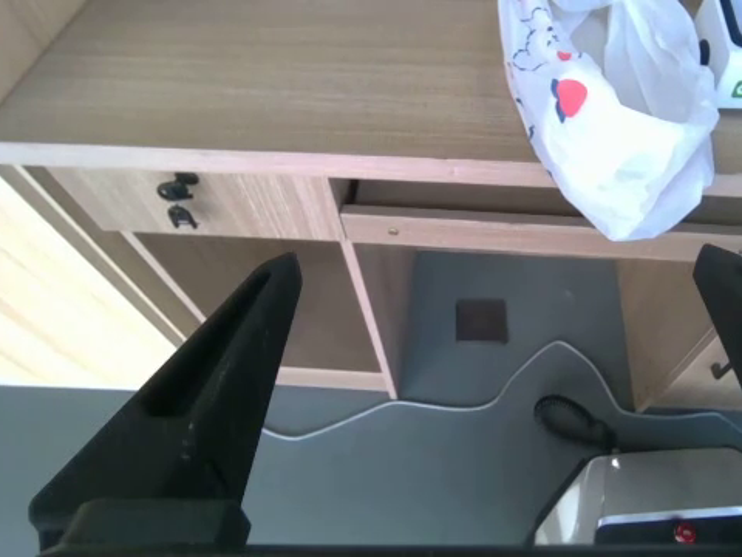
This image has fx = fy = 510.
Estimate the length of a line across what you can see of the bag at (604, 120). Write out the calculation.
Real size ≈ 15.5 cm
Edges: (523, 120), (718, 120)
Apparent size = 718 − 523 = 195 px
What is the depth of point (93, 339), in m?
0.820
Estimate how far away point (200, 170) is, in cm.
47.0
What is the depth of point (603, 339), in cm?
112.1
